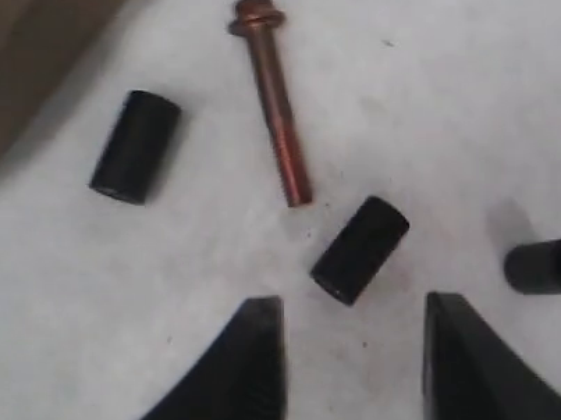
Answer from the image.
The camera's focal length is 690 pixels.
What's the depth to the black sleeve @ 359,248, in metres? 0.192 m
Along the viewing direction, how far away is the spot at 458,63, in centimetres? 21.1 cm
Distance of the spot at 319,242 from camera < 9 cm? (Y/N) N
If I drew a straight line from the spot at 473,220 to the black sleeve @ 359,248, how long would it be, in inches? 1.6 in
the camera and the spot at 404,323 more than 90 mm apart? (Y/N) Y
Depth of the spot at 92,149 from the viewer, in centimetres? 20.4 cm
